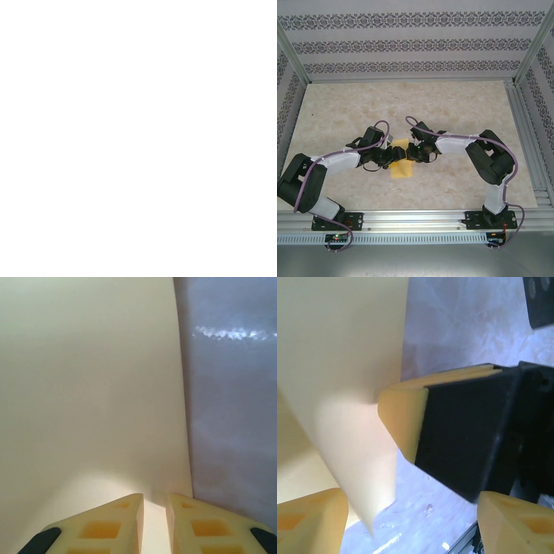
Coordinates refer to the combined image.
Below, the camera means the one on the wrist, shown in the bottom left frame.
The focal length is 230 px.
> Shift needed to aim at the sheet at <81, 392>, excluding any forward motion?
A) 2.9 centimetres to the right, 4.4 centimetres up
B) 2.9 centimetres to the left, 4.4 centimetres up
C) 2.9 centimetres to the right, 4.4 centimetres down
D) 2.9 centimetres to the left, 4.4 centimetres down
B
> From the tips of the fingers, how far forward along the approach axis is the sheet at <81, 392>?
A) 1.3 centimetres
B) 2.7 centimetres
A
